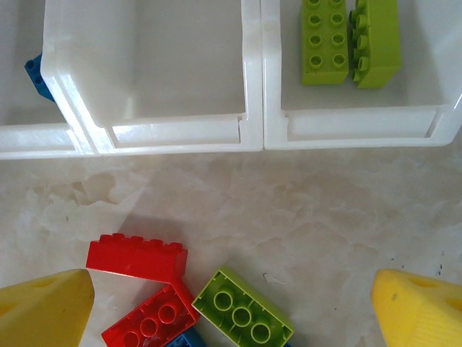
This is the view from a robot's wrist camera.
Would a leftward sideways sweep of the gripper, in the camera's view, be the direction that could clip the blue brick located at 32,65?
yes
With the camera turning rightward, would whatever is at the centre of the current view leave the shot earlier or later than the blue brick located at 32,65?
later
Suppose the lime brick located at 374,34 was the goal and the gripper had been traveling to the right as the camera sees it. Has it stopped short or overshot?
stopped short
